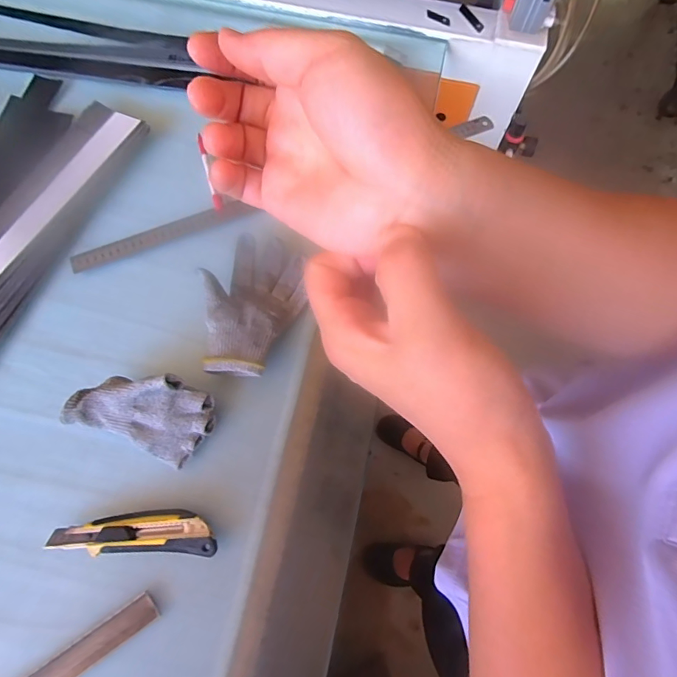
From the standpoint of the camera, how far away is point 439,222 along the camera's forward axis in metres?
0.172

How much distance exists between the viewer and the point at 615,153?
5.660 ft

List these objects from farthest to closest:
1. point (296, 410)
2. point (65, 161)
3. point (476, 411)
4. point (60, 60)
point (60, 60) → point (65, 161) → point (296, 410) → point (476, 411)

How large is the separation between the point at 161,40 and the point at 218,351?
22.60 inches

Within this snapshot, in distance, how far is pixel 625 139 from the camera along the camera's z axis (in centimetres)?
172.5

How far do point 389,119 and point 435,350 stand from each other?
0.278 feet

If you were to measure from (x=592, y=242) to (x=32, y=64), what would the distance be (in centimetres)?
88.1

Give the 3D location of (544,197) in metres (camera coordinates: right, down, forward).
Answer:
(0.091, -0.063, 0.193)

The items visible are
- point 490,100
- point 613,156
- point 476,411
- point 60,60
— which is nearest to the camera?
point 476,411

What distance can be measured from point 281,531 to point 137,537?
5.74 inches

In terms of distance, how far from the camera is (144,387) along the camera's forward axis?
452mm

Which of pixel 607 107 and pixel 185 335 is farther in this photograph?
pixel 607 107

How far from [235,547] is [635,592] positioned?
0.372m

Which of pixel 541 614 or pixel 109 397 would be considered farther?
pixel 109 397

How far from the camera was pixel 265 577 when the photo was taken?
0.448m

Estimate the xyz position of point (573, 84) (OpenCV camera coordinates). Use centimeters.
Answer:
(92.1, -99.6, 170.3)

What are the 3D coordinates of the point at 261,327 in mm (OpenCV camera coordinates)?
(-88, -12, 497)

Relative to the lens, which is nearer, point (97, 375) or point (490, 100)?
point (97, 375)

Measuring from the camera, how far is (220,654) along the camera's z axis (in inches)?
17.25

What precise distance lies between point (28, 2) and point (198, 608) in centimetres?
102.0

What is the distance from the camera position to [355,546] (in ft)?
4.024

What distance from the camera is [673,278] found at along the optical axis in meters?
0.209

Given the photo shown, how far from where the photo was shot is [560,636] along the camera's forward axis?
0.179 meters
